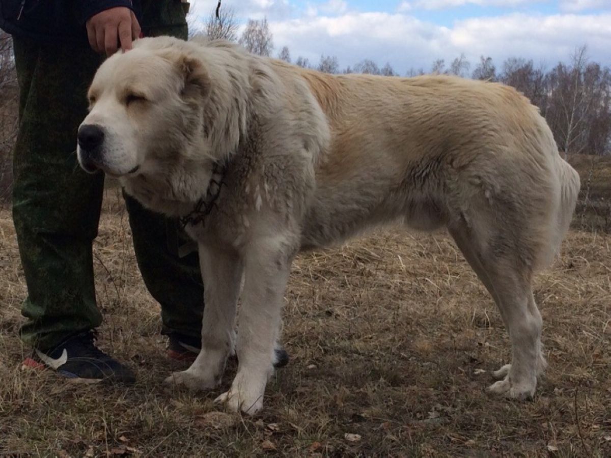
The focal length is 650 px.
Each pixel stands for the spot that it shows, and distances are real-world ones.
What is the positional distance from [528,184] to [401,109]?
28.1 inches

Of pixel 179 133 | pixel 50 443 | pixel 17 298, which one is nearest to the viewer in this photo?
pixel 50 443

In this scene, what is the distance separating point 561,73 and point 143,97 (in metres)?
48.5

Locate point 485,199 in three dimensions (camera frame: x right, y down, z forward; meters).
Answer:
(0.87, -0.14, 3.15)

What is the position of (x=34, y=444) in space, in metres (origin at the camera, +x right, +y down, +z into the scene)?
(-0.92, 0.74, 2.23)

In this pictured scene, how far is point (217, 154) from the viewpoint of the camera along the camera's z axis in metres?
2.78

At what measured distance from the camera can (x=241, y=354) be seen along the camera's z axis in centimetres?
282

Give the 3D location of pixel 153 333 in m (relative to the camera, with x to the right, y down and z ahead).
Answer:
(-0.92, 0.63, 3.94)

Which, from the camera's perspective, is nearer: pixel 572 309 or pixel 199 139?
pixel 199 139

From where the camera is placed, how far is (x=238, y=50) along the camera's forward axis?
298cm

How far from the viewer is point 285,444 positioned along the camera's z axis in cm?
245

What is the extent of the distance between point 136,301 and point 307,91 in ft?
7.07

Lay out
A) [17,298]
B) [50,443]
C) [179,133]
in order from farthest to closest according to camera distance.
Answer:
[17,298]
[179,133]
[50,443]

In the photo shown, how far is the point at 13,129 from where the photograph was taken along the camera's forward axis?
448 inches

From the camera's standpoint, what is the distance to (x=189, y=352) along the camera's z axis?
11.4 ft

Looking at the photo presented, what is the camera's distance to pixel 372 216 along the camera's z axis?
3.28m

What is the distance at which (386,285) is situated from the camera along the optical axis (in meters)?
5.57

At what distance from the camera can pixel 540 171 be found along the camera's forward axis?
3.21m

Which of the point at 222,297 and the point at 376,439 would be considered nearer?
the point at 376,439

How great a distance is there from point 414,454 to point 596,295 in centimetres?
363

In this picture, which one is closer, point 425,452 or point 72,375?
point 425,452

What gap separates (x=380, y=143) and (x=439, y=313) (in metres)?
1.95

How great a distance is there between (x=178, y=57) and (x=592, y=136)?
4676 cm
